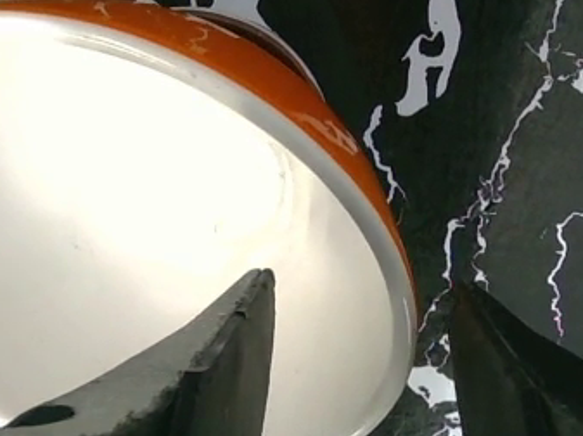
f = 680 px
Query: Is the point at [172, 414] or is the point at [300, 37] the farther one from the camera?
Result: The point at [300, 37] is deeper.
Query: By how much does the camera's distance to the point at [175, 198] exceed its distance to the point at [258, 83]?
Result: That's about 89 millimetres.
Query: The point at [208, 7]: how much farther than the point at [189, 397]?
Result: The point at [208, 7] is farther by 93 millimetres.
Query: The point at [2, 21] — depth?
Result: The depth is 97 millimetres.
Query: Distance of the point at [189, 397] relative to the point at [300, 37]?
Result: About 118 millimetres apart.
